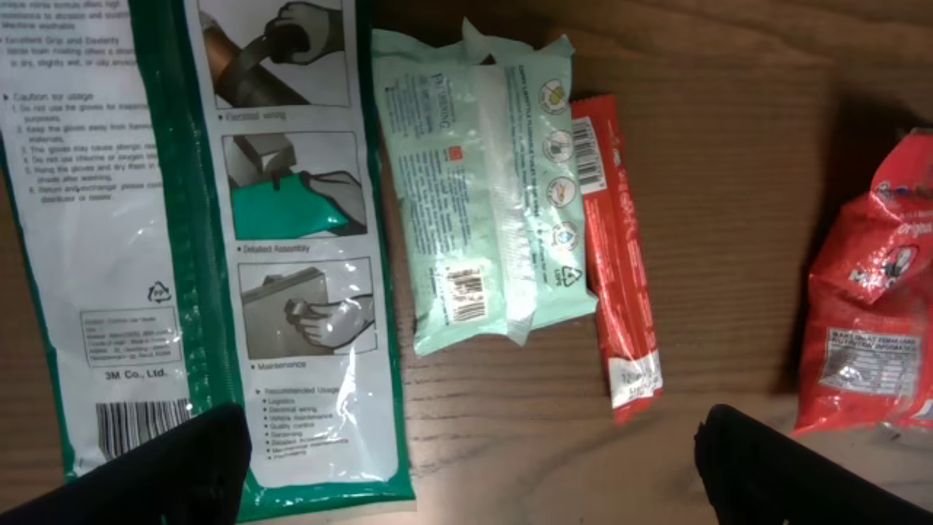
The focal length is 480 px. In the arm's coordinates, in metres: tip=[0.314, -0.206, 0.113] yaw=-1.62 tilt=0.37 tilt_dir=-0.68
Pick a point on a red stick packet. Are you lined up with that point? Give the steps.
Red stick packet: at (614, 245)
Spot straight below the gripper: (411, 305)
Offset right in the image ≈ 0.091 m
Offset up in the image ≈ 0.023 m
Image right, in the arm's axes = (cos(yaw), sin(yaw)) = (cos(-1.62), sin(-1.62)) = (-0.049, -0.999)
Image up, in the arm's axes = (-sin(yaw), cos(yaw)) = (0.999, -0.049)
Move = offset right · image right + offset up · image up = 0.091 · (-0.049, -0.999) + 0.023 · (0.999, -0.049) = (0.019, -0.092) m
Target = tip + move = (0.314, -0.206) + (0.019, -0.092) = (0.333, -0.298) m
Length of the move = √(0.019² + (-0.092)²) = 0.094 m
Lined up (within 0.02 m)? 0.094 ≥ 0.02, so no
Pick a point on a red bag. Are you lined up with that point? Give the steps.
Red bag: at (866, 365)
Spot straight below the gripper: (411, 305)
Offset right in the image ≈ 0.226 m
Offset up in the image ≈ -0.038 m
Image right, in the arm's axes = (cos(yaw), sin(yaw)) = (cos(-1.62), sin(-1.62)) = (-0.049, -0.999)
Image up, in the arm's axes = (-sin(yaw), cos(yaw)) = (0.999, -0.049)
Move = offset right · image right + offset up · image up = 0.226 · (-0.049, -0.999) + (-0.038) · (0.999, -0.049) = (-0.049, -0.224) m
Target = tip + move = (0.314, -0.206) + (-0.049, -0.224) = (0.265, -0.430) m
Length of the move = √((-0.049)² + (-0.224)²) = 0.229 m
Lined up (within 0.02 m)? 0.229 ≥ 0.02, so no
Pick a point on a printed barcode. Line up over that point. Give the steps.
Printed barcode: at (591, 174)
Spot straight below the gripper: (411, 305)
Offset right in the image ≈ 0.077 m
Offset up in the image ≈ 0.054 m
Image right, in the arm's axes = (cos(yaw), sin(yaw)) = (cos(-1.62), sin(-1.62)) = (-0.049, -0.999)
Image up, in the arm's axes = (-sin(yaw), cos(yaw)) = (0.999, -0.049)
Move = offset right · image right + offset up · image up = 0.077 · (-0.049, -0.999) + 0.054 · (0.999, -0.049) = (0.050, -0.080) m
Target = tip + move = (0.314, -0.206) + (0.050, -0.080) = (0.364, -0.286) m
Length of the move = √(0.050² + (-0.080)²) = 0.094 m
Already lined up (within 0.02 m)? 0.094 ≥ 0.02, so no
